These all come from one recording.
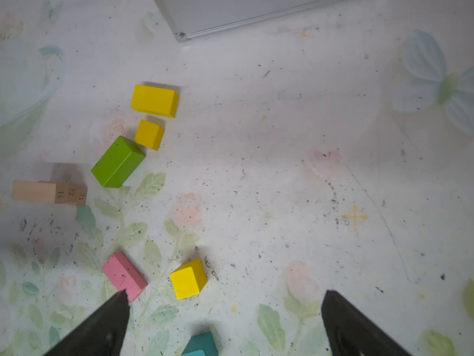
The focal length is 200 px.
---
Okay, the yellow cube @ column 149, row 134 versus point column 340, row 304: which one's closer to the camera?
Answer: point column 340, row 304
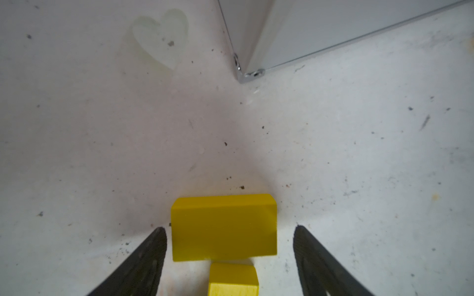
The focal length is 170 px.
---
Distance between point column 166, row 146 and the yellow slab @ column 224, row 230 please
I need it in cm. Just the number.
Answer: 5.9
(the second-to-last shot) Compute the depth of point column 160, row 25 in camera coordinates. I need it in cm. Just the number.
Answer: 28.8
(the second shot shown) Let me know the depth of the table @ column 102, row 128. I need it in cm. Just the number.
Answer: 10.3
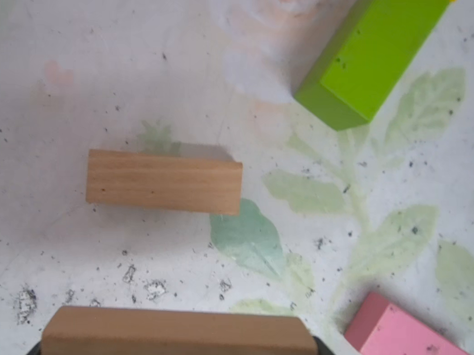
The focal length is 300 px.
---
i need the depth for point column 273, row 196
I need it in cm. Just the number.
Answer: 17.0
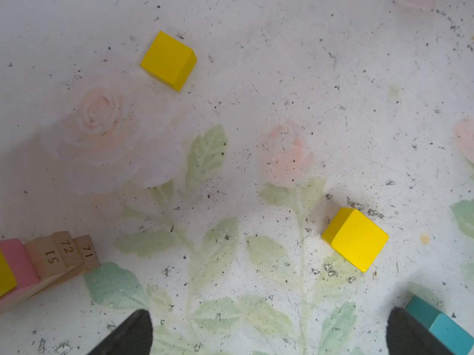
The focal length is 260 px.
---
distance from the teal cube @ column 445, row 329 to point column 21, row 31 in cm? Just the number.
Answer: 38.3
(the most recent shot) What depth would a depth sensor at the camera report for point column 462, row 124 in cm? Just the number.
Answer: 19.0
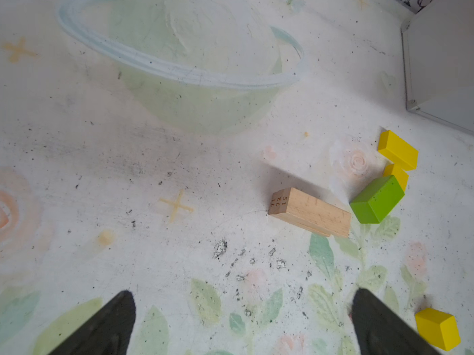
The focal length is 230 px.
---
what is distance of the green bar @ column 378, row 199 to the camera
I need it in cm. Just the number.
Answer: 26.8
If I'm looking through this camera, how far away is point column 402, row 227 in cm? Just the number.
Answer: 31.3
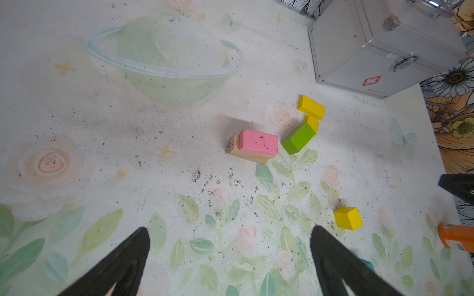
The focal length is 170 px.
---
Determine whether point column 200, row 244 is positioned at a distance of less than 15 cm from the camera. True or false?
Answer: False
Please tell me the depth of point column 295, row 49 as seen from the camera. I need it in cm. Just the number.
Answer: 42.5
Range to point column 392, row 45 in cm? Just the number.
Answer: 31.4
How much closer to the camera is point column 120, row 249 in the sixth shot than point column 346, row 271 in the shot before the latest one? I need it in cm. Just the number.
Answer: 19.5
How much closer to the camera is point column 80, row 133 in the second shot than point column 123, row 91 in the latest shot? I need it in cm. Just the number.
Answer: 16.3
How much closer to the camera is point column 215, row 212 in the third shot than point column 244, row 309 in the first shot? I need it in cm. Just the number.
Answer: 8.7
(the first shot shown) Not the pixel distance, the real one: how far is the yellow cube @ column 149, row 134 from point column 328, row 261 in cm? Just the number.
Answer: 26.3
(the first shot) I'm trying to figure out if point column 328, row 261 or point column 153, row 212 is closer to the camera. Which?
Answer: point column 328, row 261
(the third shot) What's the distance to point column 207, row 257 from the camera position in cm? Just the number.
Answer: 16.3
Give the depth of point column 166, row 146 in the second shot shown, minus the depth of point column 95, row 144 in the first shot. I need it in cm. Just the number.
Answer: -18.4
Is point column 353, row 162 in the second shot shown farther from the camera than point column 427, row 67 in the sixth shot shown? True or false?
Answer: False
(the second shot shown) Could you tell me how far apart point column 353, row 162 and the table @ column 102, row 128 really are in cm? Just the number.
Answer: 16.4
